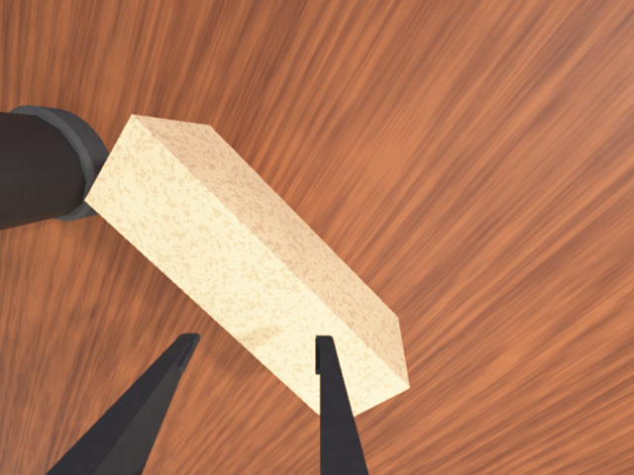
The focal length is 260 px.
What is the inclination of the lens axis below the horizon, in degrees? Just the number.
68

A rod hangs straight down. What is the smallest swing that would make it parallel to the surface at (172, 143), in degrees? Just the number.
0

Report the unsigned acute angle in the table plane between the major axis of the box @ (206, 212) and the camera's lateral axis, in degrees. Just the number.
45

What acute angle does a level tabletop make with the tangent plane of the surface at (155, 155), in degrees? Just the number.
0

